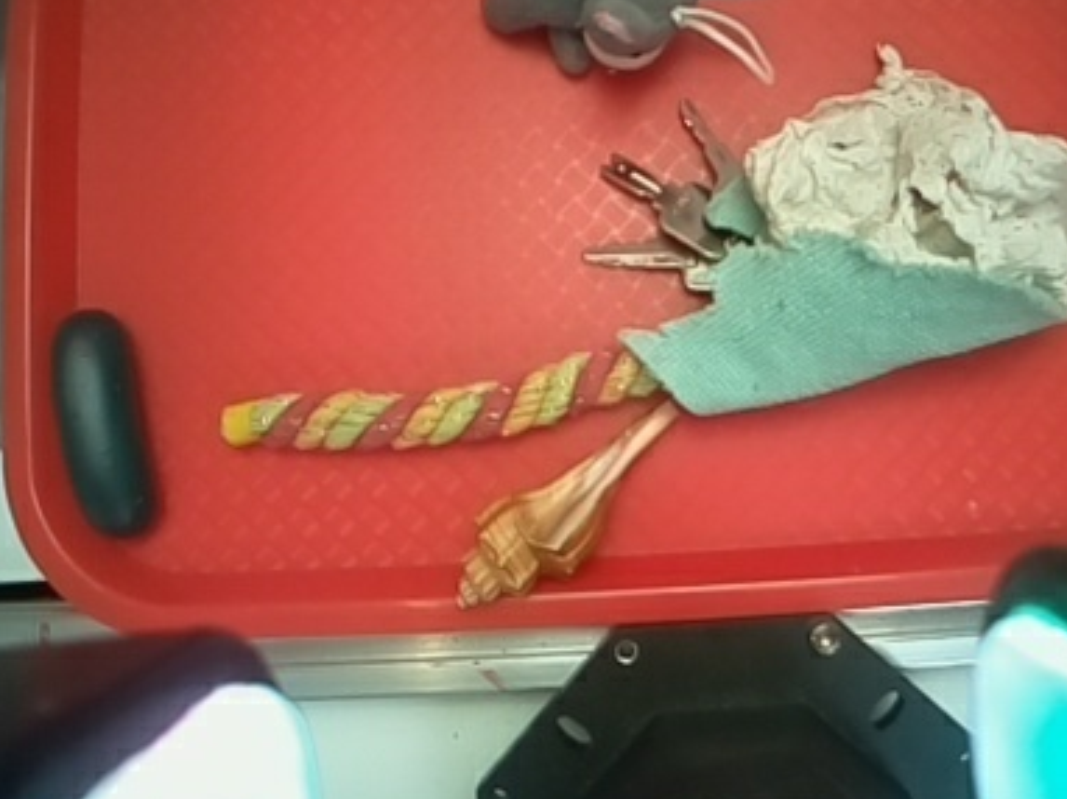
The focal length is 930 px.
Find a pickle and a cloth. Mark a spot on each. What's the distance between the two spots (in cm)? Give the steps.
Pickle: pixel (101, 420), depth ≈ 27.9 cm
Cloth: pixel (825, 328), depth ≈ 28.5 cm
Difference in the image plane ≈ 22.6 cm
Depth difference = 28.5 − 27.9 = 0.6 cm
Straight-line distance = √(difference in the image plane² + depth difference²) = √(22.6² + 0.6²) = 22.6 cm
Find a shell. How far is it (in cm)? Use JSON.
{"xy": [554, 523], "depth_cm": 27.9}
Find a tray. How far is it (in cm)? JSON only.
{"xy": [646, 593], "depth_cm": 27.7}
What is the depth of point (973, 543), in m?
0.293
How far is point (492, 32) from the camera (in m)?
0.311
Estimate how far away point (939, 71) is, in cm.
31.0
